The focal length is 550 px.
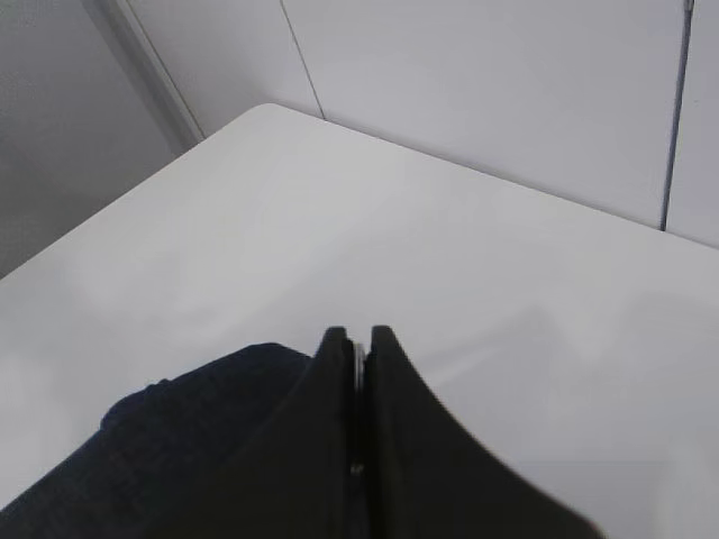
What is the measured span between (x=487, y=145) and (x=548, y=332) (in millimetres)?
195

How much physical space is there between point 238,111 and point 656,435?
2.457 feet

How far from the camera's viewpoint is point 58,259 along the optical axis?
0.64 m

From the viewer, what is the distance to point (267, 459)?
72 mm

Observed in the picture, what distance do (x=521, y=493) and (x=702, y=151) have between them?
1.157 ft

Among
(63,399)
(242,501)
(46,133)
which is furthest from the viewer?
(46,133)

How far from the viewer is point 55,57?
89.6 centimetres

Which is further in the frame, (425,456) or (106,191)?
(106,191)

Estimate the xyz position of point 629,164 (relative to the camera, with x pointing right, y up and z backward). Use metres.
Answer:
(0.190, 0.060, -0.395)

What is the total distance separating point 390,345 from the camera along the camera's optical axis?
0.11m

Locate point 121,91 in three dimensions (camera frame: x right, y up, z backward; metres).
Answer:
(-0.424, 0.278, -0.981)

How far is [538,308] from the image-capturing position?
389 millimetres

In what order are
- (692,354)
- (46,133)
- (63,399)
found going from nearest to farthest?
1. (692,354)
2. (63,399)
3. (46,133)

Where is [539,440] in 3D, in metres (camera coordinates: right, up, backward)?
(0.103, -0.111, -0.322)

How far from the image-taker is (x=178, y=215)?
62.9 cm

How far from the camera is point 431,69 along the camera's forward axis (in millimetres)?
482

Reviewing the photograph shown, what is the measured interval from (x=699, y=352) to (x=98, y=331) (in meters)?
0.49

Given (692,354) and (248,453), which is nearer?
(248,453)

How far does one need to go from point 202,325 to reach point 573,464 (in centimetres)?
31.5

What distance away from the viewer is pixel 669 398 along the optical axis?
12.51 inches

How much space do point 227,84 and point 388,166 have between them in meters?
0.39

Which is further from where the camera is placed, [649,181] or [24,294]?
[24,294]

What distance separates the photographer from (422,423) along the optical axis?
0.267 ft
